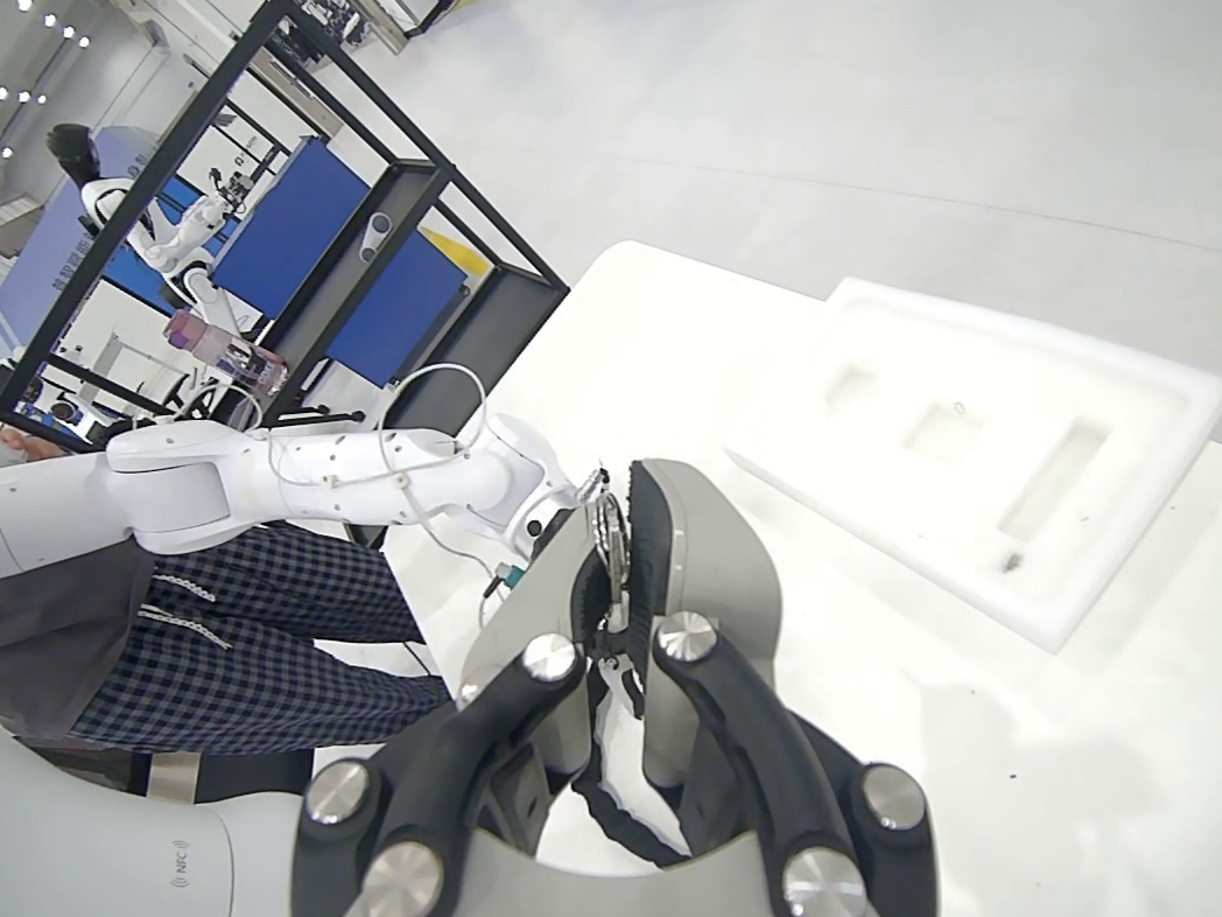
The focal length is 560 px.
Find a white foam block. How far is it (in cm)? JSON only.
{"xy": [1006, 455], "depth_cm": 38.8}
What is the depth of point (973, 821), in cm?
34.1
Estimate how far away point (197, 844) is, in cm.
40.8
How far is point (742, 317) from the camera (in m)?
0.630
